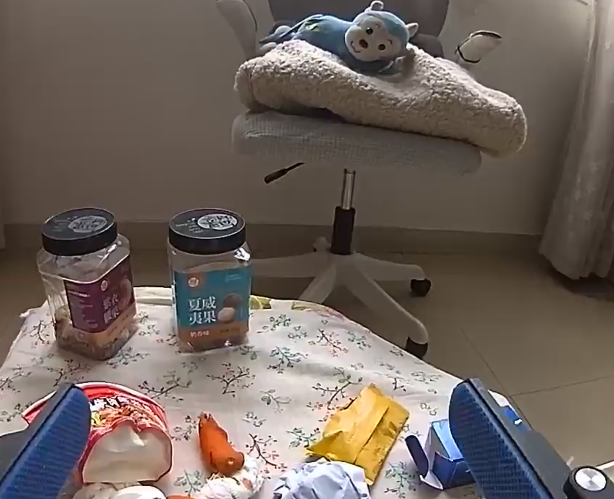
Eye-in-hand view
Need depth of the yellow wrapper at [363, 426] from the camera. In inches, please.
It's 17.0 inches away.
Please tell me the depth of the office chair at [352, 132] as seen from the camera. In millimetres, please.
766 millimetres or so.
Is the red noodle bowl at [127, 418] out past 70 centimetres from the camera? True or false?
false
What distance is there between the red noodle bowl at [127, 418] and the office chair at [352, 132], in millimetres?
603 millimetres or so.
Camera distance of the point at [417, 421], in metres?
0.468 metres, roughly.
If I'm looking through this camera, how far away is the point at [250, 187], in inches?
56.0 inches from the camera.
